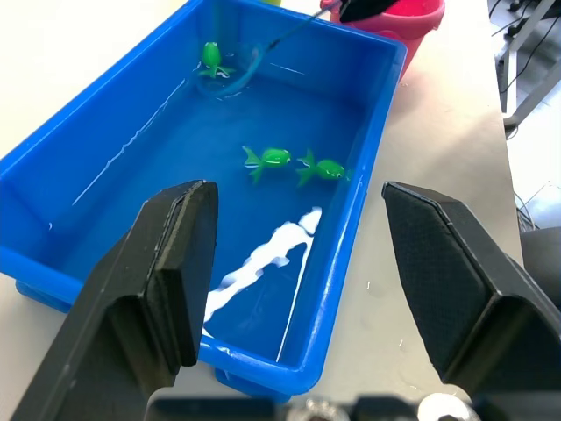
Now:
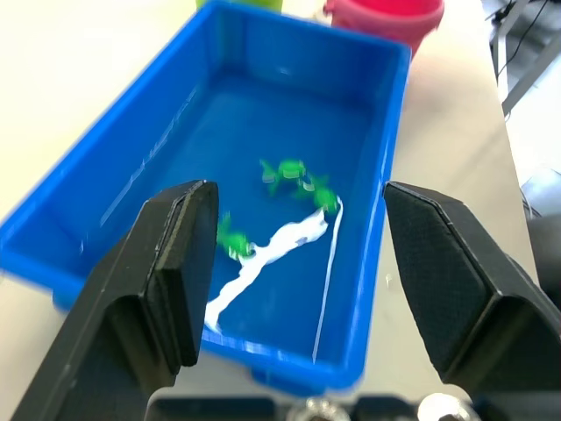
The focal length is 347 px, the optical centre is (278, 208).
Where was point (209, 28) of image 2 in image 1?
[203, 17]
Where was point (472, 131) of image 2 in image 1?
[469, 138]
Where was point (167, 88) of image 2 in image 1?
[155, 73]
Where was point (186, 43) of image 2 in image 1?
[177, 29]
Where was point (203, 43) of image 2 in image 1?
[196, 31]
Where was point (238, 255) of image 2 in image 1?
hidden
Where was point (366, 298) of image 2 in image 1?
[332, 298]
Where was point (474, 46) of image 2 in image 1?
[478, 54]
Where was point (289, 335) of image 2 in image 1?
[255, 332]
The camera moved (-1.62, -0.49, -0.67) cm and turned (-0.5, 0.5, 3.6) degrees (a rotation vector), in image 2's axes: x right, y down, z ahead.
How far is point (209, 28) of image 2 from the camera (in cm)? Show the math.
In image 1: (203, 17)
Lens distortion: small
Corrected for the turn = (203, 17) rotated by (0.5, -0.5, -3.6) degrees = (187, 18)
Disparity in x = 187 - 209 = -22 px
Pixels from centre = 187 - 278 = -91 px
Depth = (focal length * move right - pixels from centre * move ahead) / disparity = (347 * (-1.62) - (-91) * (-0.67)) / (-22) = (-562.14 - 60.97) / (-22) = -623.11 / (-22) = 28.3 cm
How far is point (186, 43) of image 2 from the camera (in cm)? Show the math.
In image 1: (177, 29)
Lens distortion: small
Corrected for the turn = (177, 29) rotated by (0.5, -0.5, -3.6) degrees = (162, 32)
Disparity in x = 162 - 186 = -24 px
Pixels from centre = 162 - 278 = -116 px
Depth = (focal length * move right - pixels from centre * move ahead) / disparity = (347 * (-1.62) - (-116) * (-0.67)) / (-24) = (-562.14 - 77.72) / (-24) = -639.86 / (-24) = 26.7 cm
